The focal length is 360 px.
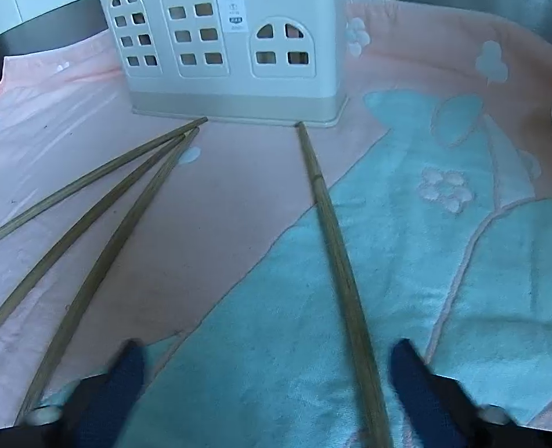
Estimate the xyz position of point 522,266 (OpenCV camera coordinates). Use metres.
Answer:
(0.126, 0.019, 0.150)

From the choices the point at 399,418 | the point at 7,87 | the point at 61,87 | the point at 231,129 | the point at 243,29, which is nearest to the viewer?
the point at 399,418

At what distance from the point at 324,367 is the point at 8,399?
0.493ft

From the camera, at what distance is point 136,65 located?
264mm

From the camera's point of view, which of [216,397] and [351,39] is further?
[351,39]

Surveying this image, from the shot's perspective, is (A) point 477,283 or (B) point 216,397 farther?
(A) point 477,283

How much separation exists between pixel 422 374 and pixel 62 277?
18.1 centimetres

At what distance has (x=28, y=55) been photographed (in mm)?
429

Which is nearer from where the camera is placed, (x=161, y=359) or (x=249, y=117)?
(x=161, y=359)

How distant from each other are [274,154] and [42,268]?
162mm

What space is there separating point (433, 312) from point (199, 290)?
0.347 feet

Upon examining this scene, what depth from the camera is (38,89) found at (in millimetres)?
412

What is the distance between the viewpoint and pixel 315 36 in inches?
8.10

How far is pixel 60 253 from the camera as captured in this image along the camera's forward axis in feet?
0.604

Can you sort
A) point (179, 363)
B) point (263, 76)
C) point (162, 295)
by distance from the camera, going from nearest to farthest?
point (179, 363) < point (162, 295) < point (263, 76)

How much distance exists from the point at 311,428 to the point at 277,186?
134mm

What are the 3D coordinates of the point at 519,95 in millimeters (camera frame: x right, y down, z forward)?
(230, -125, 265)

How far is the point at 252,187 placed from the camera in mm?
209

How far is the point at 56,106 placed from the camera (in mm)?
355

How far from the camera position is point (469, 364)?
120 millimetres

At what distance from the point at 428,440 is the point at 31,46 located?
0.666 m

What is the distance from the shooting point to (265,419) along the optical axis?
11.6 centimetres

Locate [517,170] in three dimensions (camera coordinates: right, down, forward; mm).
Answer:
(168, -40, 206)
